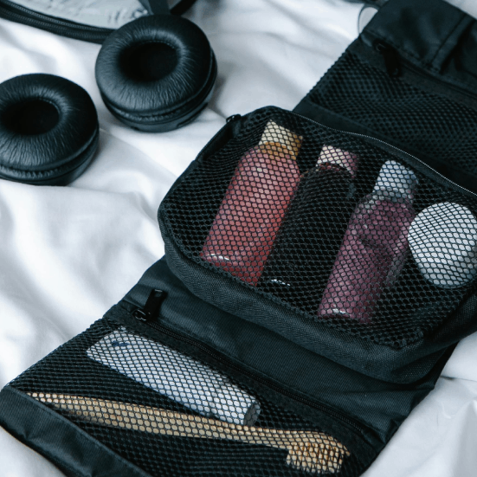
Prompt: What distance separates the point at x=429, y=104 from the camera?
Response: The estimated depth of the point at x=429, y=104 from the camera is 25.3 in.

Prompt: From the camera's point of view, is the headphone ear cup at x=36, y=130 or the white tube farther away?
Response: Ranking the white tube and the headphone ear cup at x=36, y=130 by depth, the farther comes out as the headphone ear cup.

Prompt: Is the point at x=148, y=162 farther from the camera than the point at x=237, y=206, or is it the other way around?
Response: Out of the point at x=148, y=162 and the point at x=237, y=206, the one further from the camera is the point at x=148, y=162.

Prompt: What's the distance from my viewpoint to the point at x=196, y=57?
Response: From the lens, the point at x=196, y=57 is about 25.4 in away.

